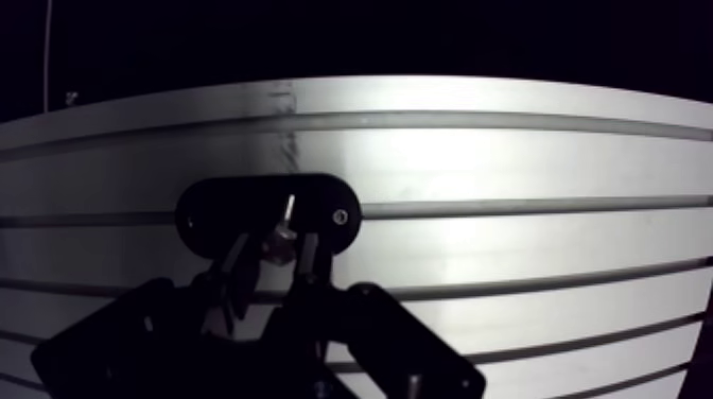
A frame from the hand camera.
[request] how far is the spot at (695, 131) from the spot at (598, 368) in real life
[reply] 7.6 inches
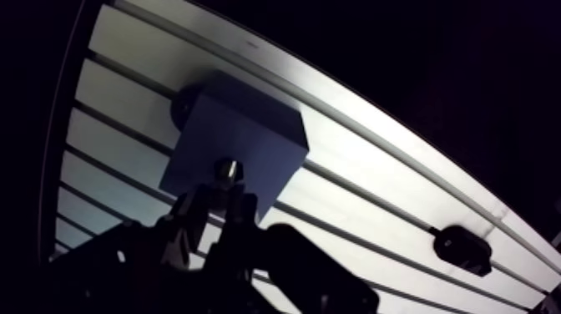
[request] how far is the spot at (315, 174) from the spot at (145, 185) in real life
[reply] 6.4 inches
